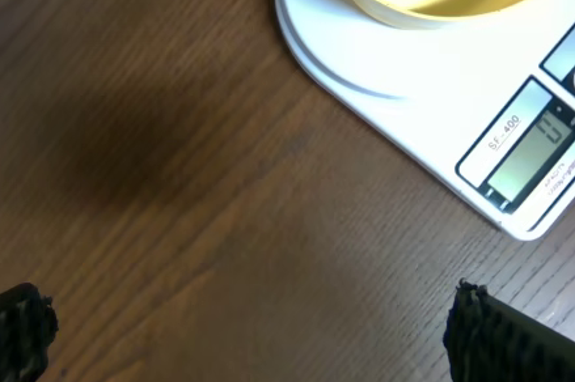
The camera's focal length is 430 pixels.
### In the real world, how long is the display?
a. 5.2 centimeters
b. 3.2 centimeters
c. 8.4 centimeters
a. 5.2 centimeters

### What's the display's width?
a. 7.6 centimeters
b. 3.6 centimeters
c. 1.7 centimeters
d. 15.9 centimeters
c. 1.7 centimeters

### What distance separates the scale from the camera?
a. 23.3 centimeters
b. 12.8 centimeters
a. 23.3 centimeters

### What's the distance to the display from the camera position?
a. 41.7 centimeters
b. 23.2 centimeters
b. 23.2 centimeters

